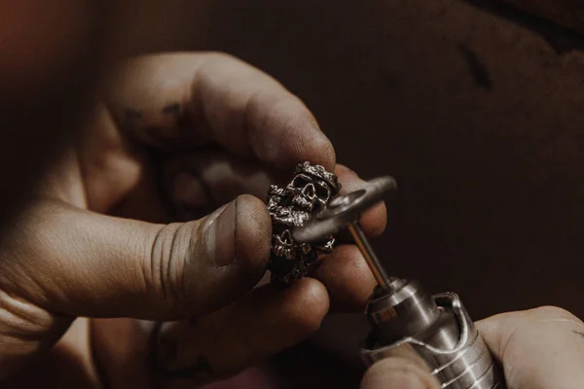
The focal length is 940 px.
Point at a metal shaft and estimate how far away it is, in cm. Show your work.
Position in the image: (369, 256)
Endpoints: (351, 224), (388, 289)
Apparent span = sqrt((388 - 351)**2 + (289 - 224)**2) = 75 px
True span ~ 1.5 cm
Depth = focal length * true span / apparent span = 940 * 1.5 / 75 = 18.8 cm
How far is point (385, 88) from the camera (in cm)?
28.6
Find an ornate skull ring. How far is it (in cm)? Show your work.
Position in the image: (296, 215)
Endpoints: (283, 282), (312, 164)
Apparent span = sqrt((312 - 283)**2 + (282 - 164)**2) = 122 px
True span ~ 2.7 cm
Depth = focal length * true span / apparent span = 940 * 2.7 / 122 = 20.8 cm
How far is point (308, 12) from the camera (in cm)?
29.4
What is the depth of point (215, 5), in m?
0.299
